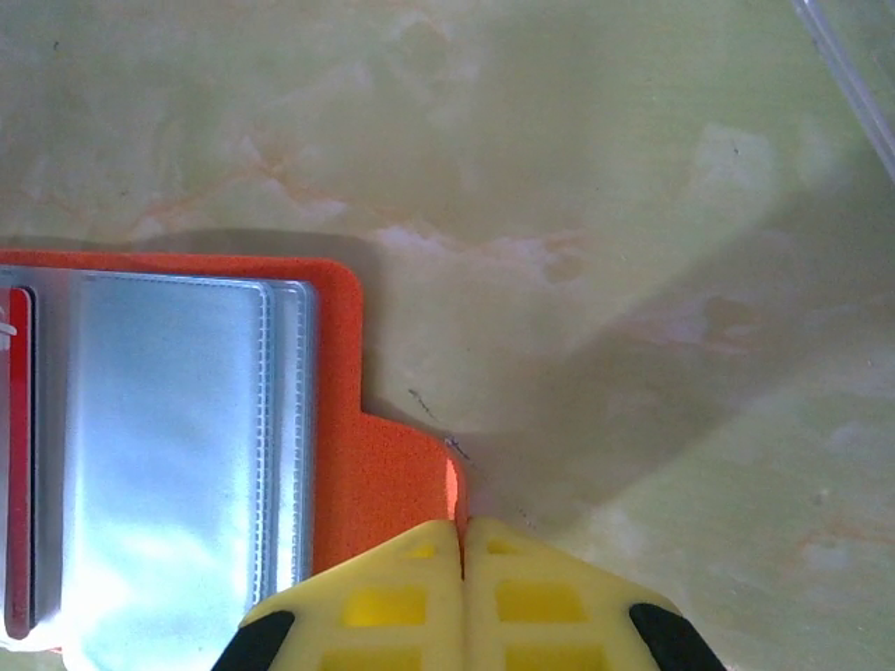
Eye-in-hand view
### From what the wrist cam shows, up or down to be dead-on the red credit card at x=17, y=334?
Up.

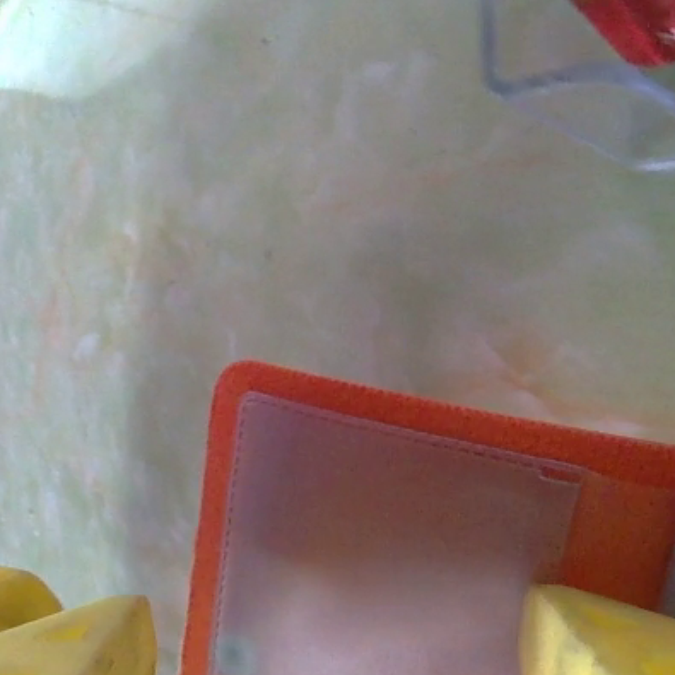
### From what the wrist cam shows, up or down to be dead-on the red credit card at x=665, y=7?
Up.

